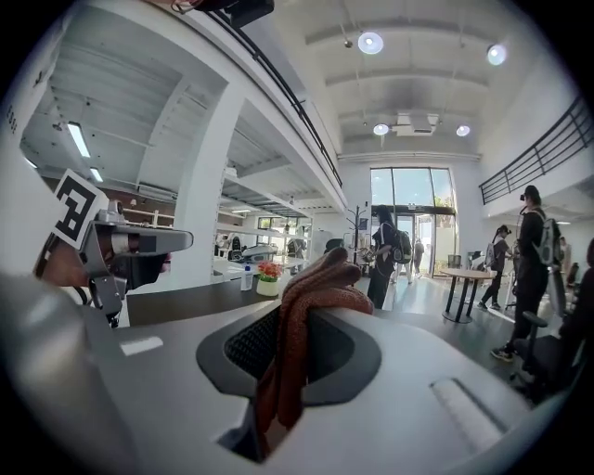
Need to know the nearer one: the cloth at (295, 346) or the spot at pixel (245, 256).
Answer: cloth at (295, 346)
how far away is the spot at pixel (247, 156) from the camera in this shot
Use cm. Just the number.
Answer: 242
Roughly how far is the spot at pixel (245, 256) from the cloth at (295, 346) in the actual scene? Use cm. Just the number.
Answer: 172
Please determine how far apart the spot at pixel (243, 114) and the spot at pixel (297, 323) are. Use cm. Just the number.
Answer: 176
Quick one: depth of the spot at pixel (301, 110)? Use cm. Just the number.
Answer: 211
Tell me how far into the scene the spot at pixel (338, 263) sits, measured from the camera. Use cm. Just the number.
Answer: 10
